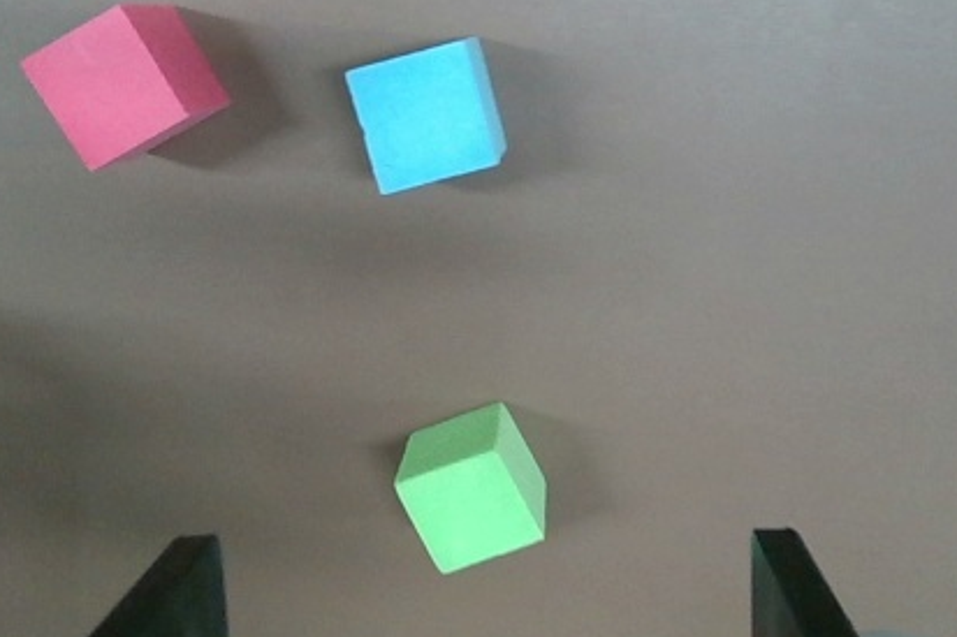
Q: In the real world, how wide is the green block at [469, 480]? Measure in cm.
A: I'd put it at 7.6 centimeters.
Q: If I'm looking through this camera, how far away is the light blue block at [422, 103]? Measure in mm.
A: Looks like 419 millimeters.
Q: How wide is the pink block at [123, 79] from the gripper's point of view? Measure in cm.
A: I'd put it at 7.7 centimeters.
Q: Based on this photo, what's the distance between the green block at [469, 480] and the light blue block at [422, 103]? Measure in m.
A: Looks like 0.195 meters.
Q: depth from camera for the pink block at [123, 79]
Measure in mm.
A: The depth is 418 millimeters.
